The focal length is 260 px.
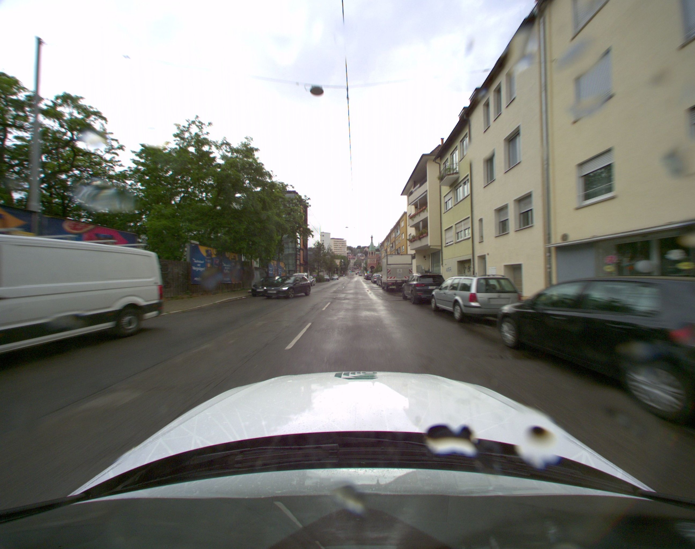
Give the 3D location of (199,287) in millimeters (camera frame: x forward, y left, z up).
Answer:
(17333, 10212, -932)

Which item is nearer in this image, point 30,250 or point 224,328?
point 30,250

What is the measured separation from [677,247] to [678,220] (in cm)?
147

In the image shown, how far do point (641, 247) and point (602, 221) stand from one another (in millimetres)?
1194

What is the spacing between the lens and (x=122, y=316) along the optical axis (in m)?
6.45

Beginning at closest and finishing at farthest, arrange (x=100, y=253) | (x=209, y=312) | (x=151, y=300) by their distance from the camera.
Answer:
(x=100, y=253), (x=151, y=300), (x=209, y=312)

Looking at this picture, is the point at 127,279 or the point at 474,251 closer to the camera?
the point at 127,279

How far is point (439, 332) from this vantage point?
22.1 ft

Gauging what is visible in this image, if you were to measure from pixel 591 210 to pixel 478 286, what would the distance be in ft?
16.6

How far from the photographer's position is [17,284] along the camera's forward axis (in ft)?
14.8

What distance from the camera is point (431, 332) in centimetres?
674

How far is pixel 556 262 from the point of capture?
10134mm

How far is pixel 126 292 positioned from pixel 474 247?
673 inches

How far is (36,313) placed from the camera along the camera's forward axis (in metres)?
4.73

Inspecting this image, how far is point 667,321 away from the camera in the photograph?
2696mm

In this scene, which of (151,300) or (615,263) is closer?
(151,300)

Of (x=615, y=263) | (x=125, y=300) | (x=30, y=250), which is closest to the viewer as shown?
(x=30, y=250)

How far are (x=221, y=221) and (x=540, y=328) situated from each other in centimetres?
2009

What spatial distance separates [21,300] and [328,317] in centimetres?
685

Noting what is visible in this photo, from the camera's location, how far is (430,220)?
27247 mm

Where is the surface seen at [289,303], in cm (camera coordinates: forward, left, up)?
(1346, 325, -156)

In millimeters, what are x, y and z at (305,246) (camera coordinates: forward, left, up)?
(55605, 10026, 5526)

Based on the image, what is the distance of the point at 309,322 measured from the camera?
830 centimetres
